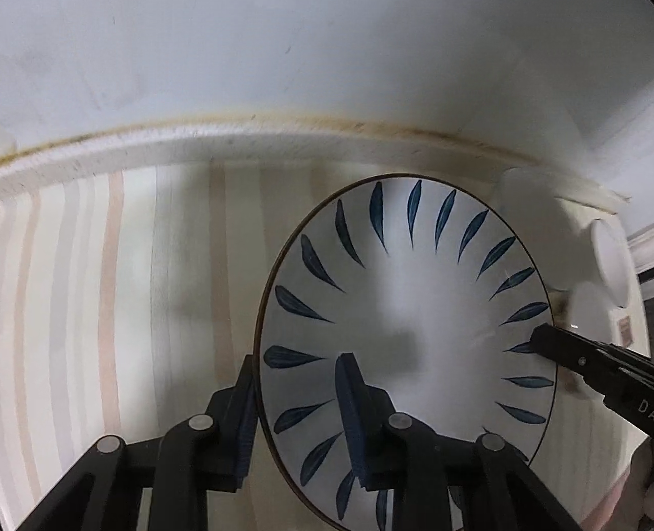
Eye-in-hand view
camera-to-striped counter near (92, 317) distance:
0.165 m.
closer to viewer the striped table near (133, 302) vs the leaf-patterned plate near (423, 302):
The leaf-patterned plate.
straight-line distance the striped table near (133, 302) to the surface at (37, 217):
0.125 m.
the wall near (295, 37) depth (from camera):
0.149 m.
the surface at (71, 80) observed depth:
0.119 m.
